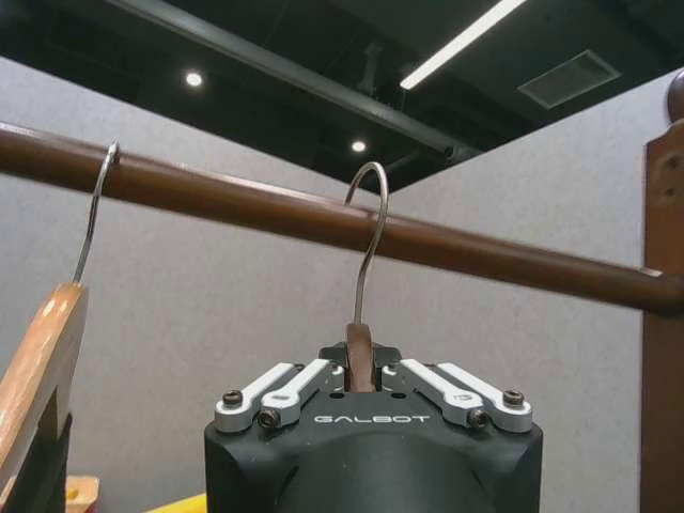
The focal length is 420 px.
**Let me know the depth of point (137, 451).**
approximately 0.879 m

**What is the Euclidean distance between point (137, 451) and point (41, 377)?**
approximately 0.885 m

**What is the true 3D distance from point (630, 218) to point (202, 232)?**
approximately 0.838 m

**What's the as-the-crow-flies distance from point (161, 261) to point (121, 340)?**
approximately 0.189 m

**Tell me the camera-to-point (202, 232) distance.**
approximately 0.980 m

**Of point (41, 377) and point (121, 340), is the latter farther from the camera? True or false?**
true

